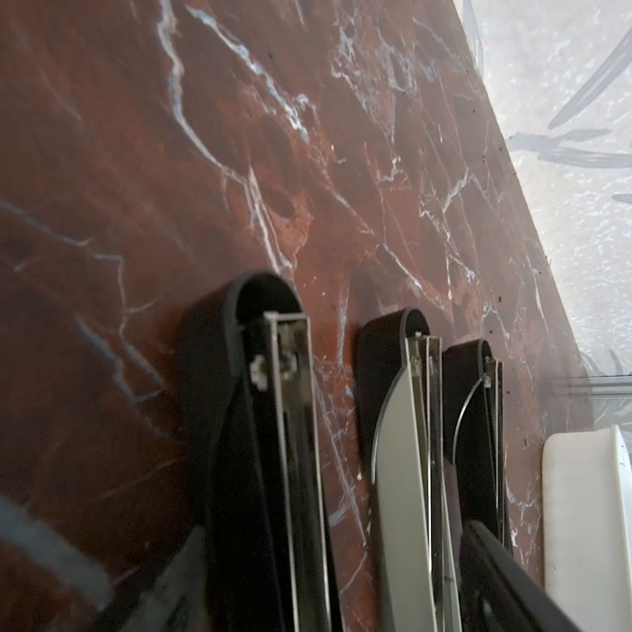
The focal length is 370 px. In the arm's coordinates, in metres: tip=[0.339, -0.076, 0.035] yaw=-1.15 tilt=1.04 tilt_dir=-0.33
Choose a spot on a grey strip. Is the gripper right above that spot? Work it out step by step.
Grey strip: at (23, 531)
Spot straight below the gripper: (326, 545)
Error right in the image ≈ -0.056 m
Error up in the image ≈ 0.010 m
Image right, in the arm's axes = (cos(yaw), sin(yaw)) = (cos(-1.15), sin(-1.15)) = (0.408, -0.913)
Image up, in the arm's axes = (-sin(yaw), cos(yaw)) = (0.913, 0.408)
Move = error right × image right + error up × image up = -0.056 × (0.408, -0.913) + 0.010 × (0.913, 0.408) = (-0.014, 0.055) m
Target = tip + move = (0.339, -0.076) + (-0.014, 0.055) = (0.325, -0.021) m
Length of the move = √((-0.014)² + 0.055²) = 0.057 m
Lined up (within 0.02 m)? 0.057 ≥ 0.02, so no
